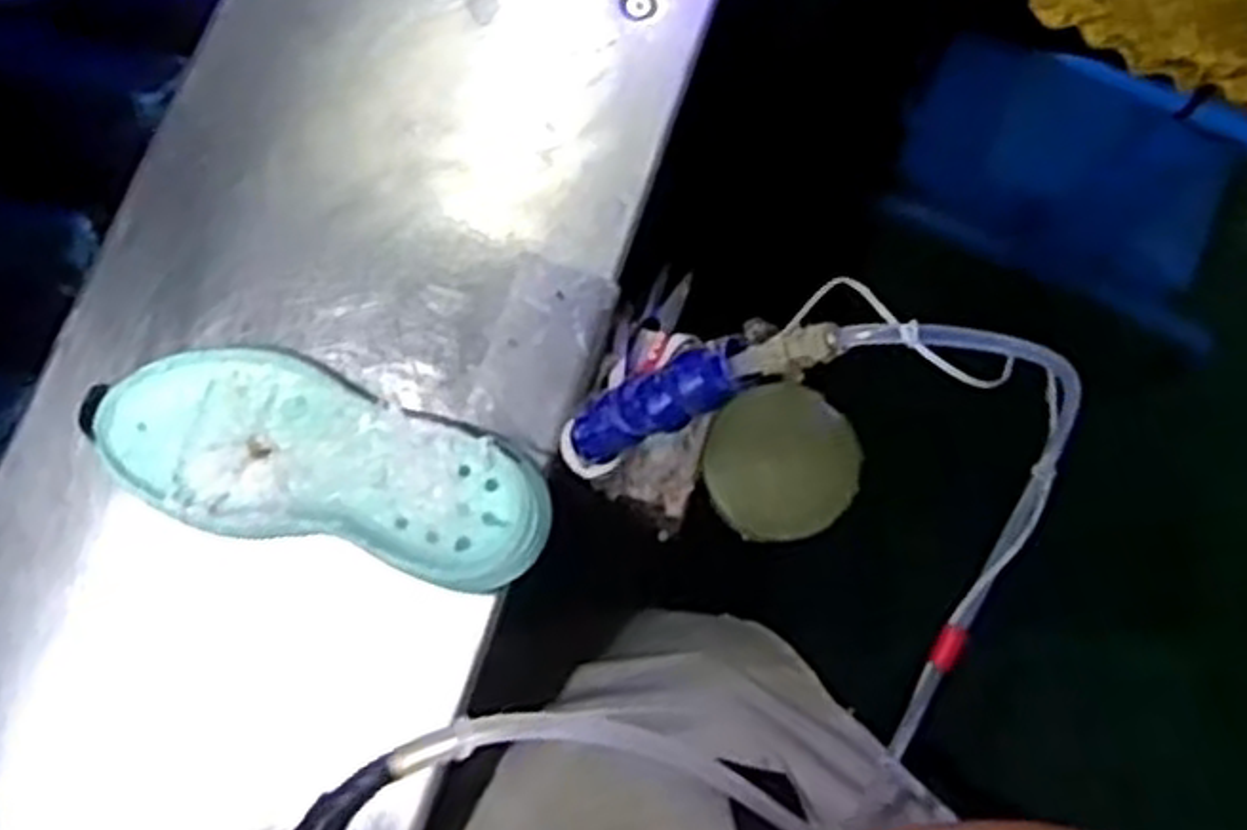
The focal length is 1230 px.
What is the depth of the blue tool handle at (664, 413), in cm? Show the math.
Edge pixels: (562, 450), (742, 354)
True size ≈ 7.9 cm
Size in the image = √((742 − 562)² + (450 − 354)²) = 204 px
Distance from the camera = focal length × true size ÷ size in the image = 1230 × 7.9 ÷ 204 = 47.6 cm
